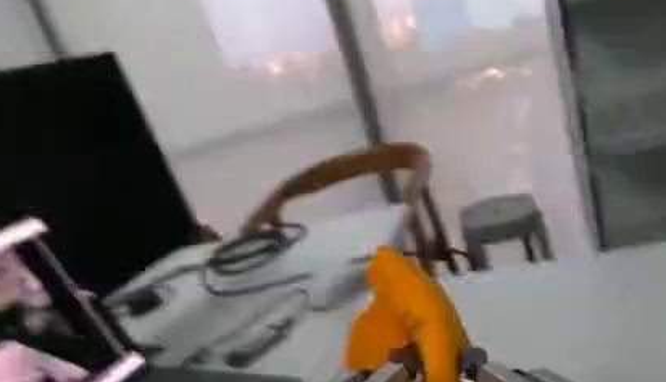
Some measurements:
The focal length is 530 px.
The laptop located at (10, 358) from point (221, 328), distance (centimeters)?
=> roughly 25.3 cm
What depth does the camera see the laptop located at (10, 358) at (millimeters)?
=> It's about 614 mm away.
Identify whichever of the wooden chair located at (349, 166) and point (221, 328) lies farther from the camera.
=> The wooden chair located at (349, 166) is deeper.
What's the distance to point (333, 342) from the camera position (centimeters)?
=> Maybe 63.4 cm.
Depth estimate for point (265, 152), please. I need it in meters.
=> The camera is 2.229 m from point (265, 152).
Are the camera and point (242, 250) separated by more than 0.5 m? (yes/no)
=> yes
